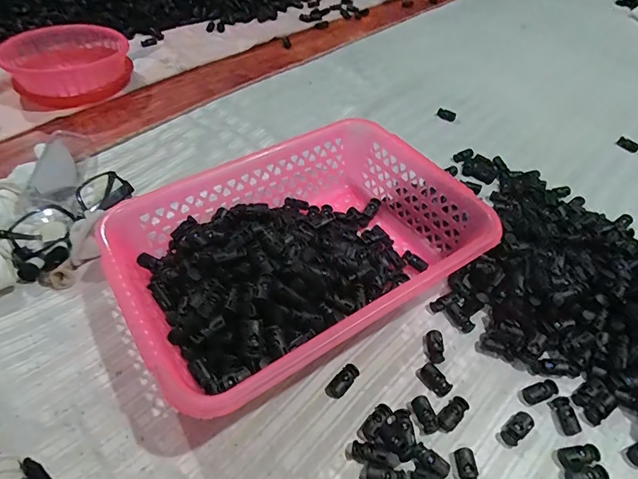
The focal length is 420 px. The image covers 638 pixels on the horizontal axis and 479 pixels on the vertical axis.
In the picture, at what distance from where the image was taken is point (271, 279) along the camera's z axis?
1.022 feet

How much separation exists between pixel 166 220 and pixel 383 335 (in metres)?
0.23

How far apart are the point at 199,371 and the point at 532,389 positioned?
10.21 inches

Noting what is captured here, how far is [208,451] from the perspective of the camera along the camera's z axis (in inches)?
12.01

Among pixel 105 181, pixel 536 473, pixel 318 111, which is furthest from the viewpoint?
pixel 318 111

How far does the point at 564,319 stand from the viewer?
1.174 feet

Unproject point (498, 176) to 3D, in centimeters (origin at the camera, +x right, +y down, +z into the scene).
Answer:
(22.0, -7.7, 51.1)

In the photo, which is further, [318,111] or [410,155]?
[318,111]

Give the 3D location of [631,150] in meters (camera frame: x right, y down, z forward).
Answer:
(0.420, -0.119, 0.562)

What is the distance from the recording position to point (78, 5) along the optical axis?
809mm

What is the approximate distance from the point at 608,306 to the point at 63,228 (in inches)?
20.21

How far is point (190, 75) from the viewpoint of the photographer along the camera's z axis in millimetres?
719

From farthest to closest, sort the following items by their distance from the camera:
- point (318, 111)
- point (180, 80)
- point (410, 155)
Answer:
point (180, 80)
point (318, 111)
point (410, 155)

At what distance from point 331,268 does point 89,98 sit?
494 mm

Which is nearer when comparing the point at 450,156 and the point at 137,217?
the point at 137,217

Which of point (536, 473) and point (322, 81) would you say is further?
point (322, 81)

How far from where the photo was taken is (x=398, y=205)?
1.468 feet

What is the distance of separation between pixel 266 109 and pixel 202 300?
37.1 cm

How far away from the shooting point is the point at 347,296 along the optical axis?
0.34 meters

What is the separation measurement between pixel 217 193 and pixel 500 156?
14.18 inches

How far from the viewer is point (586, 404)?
32.8 cm

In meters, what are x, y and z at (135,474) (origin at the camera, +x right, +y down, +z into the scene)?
(-0.130, 0.166, 0.295)

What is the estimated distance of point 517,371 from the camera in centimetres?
35.1
